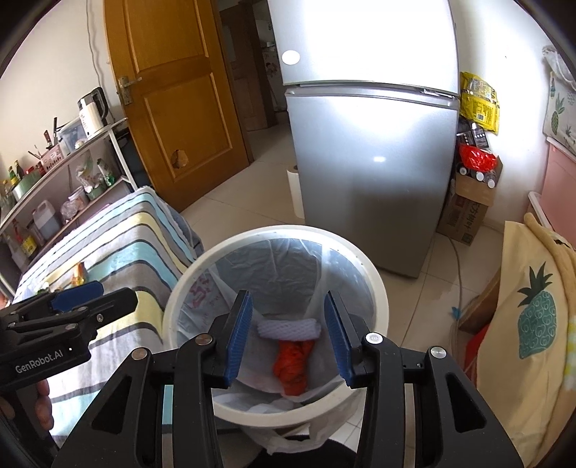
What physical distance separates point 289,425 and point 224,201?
1351 mm

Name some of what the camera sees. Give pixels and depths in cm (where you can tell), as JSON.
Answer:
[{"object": "white foam net sleeve", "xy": [290, 328]}, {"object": "crumpled red plastic bag", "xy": [292, 364], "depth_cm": 30.6}, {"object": "trash bin", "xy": [374, 288], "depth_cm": 20.5}]

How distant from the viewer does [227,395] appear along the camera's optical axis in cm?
18.8

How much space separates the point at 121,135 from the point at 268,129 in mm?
1948

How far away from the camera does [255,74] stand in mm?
2196

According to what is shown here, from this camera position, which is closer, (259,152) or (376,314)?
(376,314)

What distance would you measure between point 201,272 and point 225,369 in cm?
22.9

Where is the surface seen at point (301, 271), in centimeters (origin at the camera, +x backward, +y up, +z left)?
(-33.1, -4.4, -2.2)

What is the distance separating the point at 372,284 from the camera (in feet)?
0.685

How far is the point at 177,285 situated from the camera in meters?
0.250

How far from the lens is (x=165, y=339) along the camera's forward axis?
19.2cm

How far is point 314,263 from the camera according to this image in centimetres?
30.6

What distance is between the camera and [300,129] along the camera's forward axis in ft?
1.968

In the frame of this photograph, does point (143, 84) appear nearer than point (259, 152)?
Yes

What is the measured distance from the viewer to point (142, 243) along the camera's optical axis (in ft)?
0.895

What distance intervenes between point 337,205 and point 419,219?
0.270 m

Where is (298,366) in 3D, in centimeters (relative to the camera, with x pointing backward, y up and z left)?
(-30.3, -19.1, -1.8)
